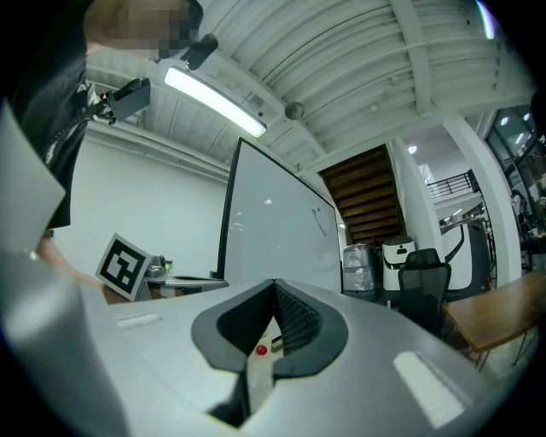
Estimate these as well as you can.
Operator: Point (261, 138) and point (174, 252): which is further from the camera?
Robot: Point (261, 138).
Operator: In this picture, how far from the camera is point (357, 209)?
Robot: About 2.53 m.
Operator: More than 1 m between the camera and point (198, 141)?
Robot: Yes.
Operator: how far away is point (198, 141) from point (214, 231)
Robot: About 1.53 m.
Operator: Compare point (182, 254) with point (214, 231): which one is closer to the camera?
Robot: Point (182, 254).
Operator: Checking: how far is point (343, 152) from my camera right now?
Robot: About 1.67 m.
